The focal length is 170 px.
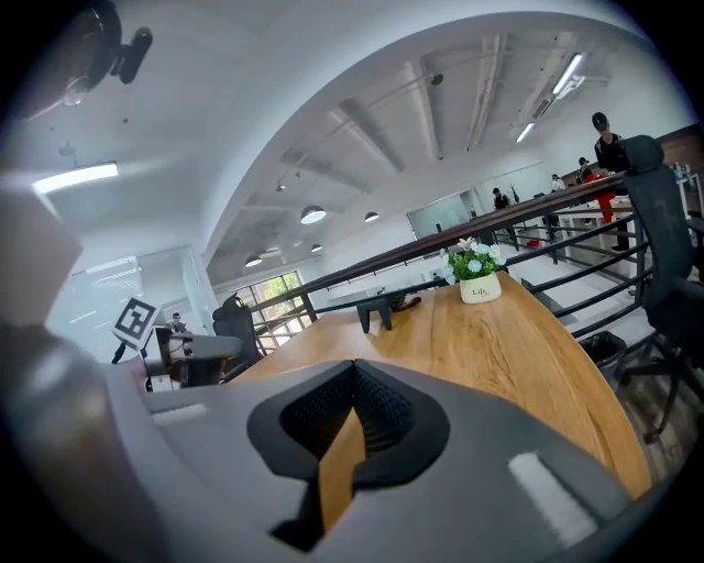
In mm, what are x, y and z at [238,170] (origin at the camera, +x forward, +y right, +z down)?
(1164, -1022, -951)

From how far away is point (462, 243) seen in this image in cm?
51.2

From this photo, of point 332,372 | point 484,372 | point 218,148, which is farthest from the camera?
point 218,148

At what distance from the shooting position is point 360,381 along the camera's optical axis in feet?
0.299

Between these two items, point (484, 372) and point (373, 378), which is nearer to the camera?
point (373, 378)

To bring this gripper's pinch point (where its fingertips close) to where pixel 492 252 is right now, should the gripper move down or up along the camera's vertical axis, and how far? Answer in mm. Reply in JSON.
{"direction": "up", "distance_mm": 125}

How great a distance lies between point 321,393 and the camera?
0.073m

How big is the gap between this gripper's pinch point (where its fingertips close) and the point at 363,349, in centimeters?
45.9

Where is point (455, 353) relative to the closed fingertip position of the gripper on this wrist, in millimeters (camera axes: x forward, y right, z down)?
(224, 240, 119)

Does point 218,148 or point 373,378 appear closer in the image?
point 373,378

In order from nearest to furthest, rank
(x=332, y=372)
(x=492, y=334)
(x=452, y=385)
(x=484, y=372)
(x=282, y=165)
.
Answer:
(x=452, y=385) → (x=332, y=372) → (x=484, y=372) → (x=492, y=334) → (x=282, y=165)

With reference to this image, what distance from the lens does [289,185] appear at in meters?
2.999

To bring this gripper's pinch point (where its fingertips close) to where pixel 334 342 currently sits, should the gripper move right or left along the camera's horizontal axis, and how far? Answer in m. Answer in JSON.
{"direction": "left", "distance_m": 0.070}

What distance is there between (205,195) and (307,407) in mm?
2702

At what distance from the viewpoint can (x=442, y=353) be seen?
351 millimetres

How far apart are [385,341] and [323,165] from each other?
11.644 ft

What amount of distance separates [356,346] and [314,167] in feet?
11.294

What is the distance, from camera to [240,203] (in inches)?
55.66

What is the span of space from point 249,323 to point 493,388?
4.807ft

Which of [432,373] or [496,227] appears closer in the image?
[432,373]

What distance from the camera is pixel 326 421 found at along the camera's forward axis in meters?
0.074

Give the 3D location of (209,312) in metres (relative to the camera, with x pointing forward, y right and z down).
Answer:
(1.914, -2.026, 0.489)

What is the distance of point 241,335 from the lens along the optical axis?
1.230m

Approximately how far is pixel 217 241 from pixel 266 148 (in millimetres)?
1591

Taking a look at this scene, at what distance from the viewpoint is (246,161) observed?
1.074 meters

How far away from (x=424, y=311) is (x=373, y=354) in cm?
26.0

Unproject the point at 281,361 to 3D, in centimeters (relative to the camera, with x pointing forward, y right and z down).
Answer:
(66.6, -32.1, 36.8)
